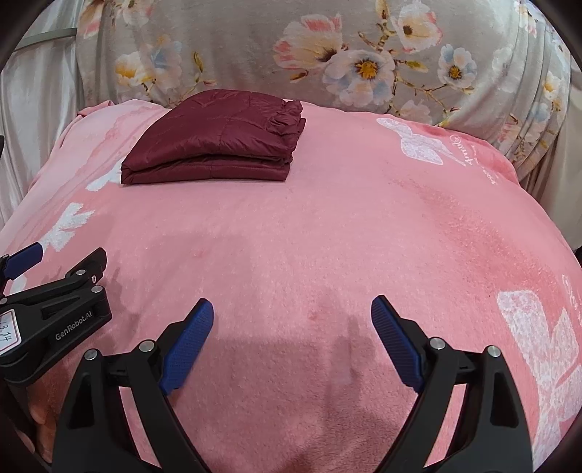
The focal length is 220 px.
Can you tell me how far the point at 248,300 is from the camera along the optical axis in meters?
0.145

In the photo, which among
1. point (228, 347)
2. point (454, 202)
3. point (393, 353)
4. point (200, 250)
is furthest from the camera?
point (454, 202)

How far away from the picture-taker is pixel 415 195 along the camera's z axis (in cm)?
26.9

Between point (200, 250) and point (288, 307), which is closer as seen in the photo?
point (288, 307)

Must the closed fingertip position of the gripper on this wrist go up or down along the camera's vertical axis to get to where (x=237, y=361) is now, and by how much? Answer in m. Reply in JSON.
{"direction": "down", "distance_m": 0.036}

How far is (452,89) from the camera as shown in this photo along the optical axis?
44.7 cm

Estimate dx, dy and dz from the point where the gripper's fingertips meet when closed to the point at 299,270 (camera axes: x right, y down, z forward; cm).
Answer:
(0.6, -1.1, 3.7)

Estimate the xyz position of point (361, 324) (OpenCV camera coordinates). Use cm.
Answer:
(4.7, 5.8, 13.5)

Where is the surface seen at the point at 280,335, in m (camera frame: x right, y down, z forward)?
(-0.006, 0.060, 0.128)

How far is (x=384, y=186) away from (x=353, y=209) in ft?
0.282

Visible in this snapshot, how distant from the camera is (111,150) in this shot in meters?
0.350

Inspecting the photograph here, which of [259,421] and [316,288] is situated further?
[316,288]

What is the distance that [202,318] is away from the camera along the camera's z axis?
10.1cm

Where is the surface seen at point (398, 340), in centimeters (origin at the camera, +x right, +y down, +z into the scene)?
(4.5, 4.3, 7.7)

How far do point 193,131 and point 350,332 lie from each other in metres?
0.279

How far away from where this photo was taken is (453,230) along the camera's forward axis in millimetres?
219

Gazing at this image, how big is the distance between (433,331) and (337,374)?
0.080 m

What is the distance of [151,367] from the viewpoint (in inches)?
2.28

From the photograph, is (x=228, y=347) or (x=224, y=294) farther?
(x=224, y=294)

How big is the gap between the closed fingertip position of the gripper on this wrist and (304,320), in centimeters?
2.0

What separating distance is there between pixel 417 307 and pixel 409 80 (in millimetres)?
661

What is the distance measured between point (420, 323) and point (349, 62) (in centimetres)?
62.8

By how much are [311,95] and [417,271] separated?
0.587 m

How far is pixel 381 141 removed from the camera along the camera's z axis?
41.3 centimetres

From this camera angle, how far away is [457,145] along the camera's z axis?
0.529 m

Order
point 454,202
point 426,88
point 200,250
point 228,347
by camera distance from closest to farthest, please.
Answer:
point 228,347, point 200,250, point 454,202, point 426,88

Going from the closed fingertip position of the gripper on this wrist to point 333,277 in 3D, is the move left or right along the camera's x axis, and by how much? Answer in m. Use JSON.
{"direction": "right", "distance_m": 0.031}
